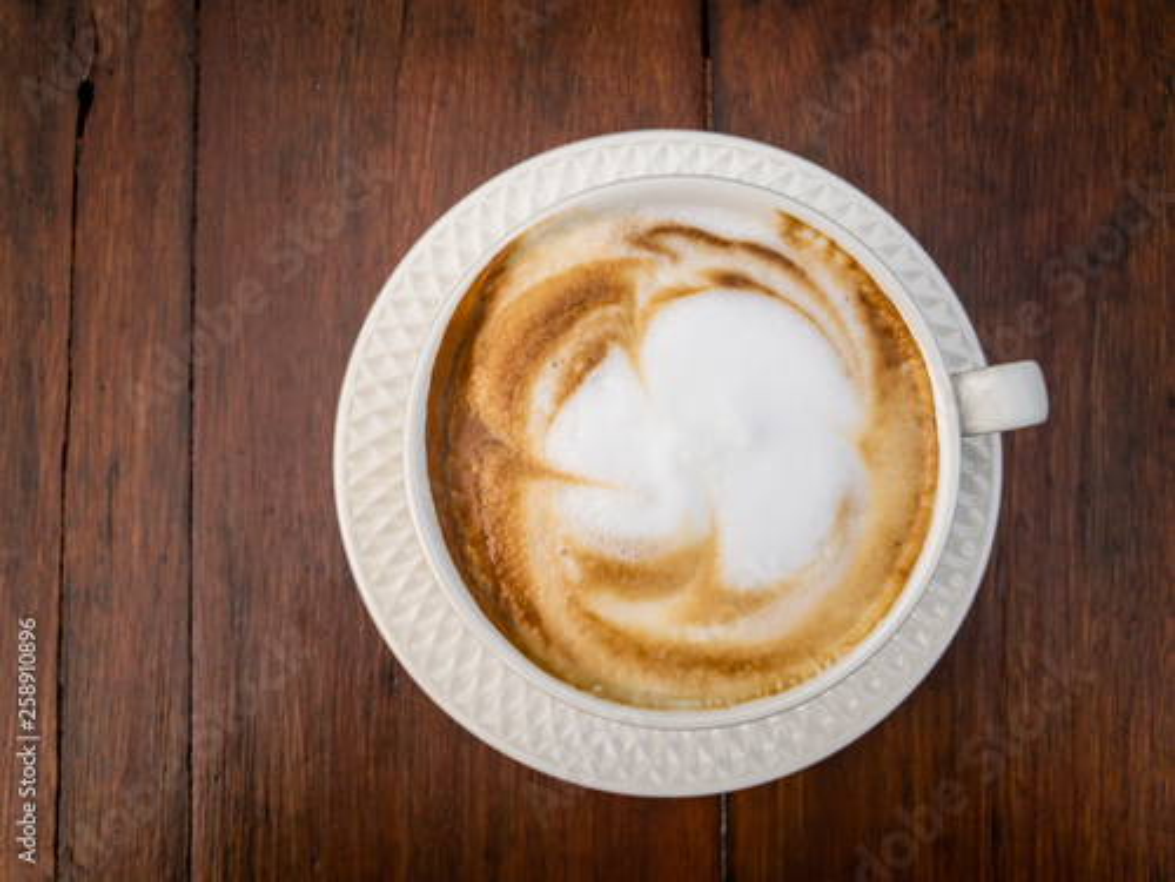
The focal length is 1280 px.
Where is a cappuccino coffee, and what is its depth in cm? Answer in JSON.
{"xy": [680, 450], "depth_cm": 24.4}
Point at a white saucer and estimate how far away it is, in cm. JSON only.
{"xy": [442, 626], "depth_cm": 28.3}
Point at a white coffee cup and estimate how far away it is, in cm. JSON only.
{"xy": [955, 422], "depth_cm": 24.3}
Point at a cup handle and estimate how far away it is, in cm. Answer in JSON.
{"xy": [999, 398], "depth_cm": 24.4}
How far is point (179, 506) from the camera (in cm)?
31.7
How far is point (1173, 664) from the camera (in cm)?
32.3
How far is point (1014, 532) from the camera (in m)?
0.322
